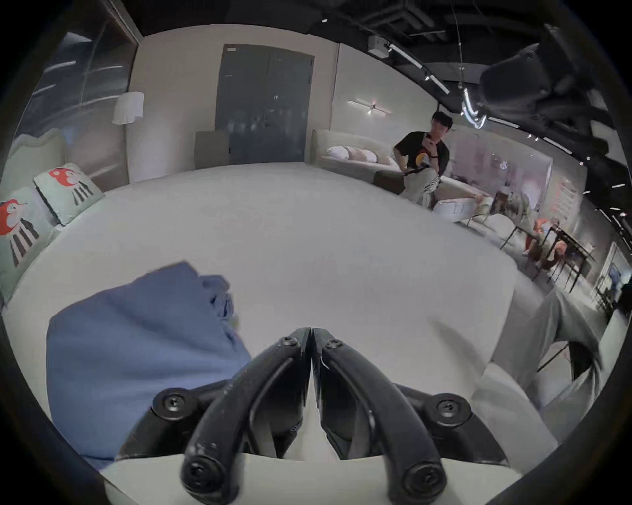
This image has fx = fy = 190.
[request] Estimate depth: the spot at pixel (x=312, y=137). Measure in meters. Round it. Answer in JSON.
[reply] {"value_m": 2.70}
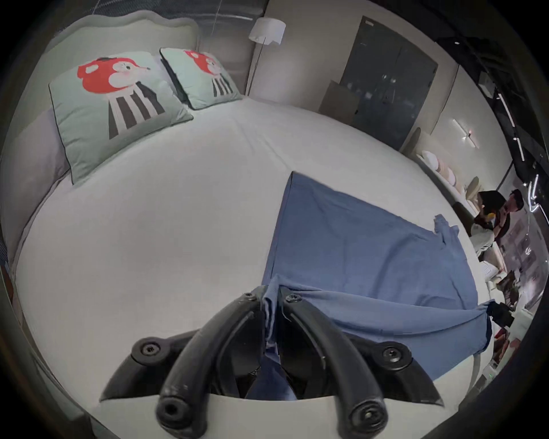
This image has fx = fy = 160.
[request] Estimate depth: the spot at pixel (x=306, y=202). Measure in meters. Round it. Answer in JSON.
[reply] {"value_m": 0.25}
